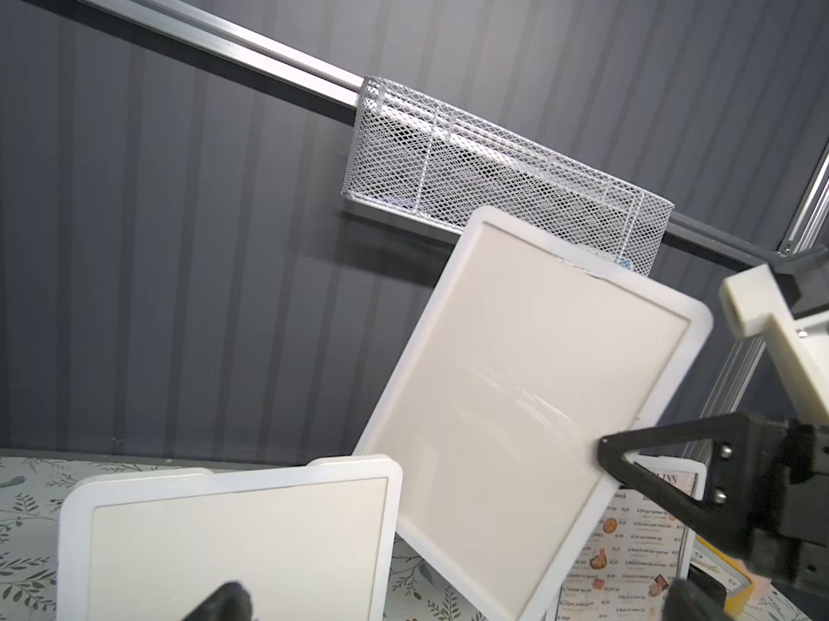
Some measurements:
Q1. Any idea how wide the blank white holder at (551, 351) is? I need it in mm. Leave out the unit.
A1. 168

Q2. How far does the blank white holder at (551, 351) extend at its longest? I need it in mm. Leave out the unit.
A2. 241

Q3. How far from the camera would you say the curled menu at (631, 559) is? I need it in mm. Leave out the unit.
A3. 416

